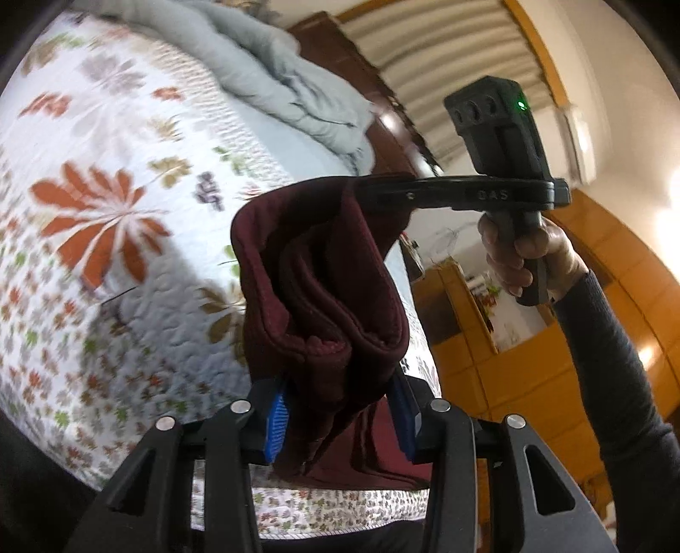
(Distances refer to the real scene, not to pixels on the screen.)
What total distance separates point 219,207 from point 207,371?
0.870 ft

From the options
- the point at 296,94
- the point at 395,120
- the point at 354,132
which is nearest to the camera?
the point at 296,94

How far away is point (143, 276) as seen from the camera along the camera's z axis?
0.21 m

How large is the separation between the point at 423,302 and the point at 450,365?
80.5cm

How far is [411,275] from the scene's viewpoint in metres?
2.36

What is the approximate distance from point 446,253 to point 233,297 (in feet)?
8.51

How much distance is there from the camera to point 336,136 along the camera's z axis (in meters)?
1.21

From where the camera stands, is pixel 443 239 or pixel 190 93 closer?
pixel 190 93

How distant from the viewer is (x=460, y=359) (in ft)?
6.13

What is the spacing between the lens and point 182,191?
31.2 centimetres

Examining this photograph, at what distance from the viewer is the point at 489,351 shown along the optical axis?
5.669ft

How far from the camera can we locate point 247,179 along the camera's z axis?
529 mm

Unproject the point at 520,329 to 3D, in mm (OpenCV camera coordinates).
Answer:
(1844, 422, 2180)

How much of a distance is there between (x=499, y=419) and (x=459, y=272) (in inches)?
60.47

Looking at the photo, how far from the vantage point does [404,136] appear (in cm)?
181.3

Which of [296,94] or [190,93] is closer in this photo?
[190,93]

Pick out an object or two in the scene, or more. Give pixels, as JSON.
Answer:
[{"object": "maroon pants", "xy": [323, 281]}, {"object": "floral bedspread", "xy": [110, 212]}]

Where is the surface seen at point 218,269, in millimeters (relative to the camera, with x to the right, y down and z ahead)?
(-161, -25, 316)
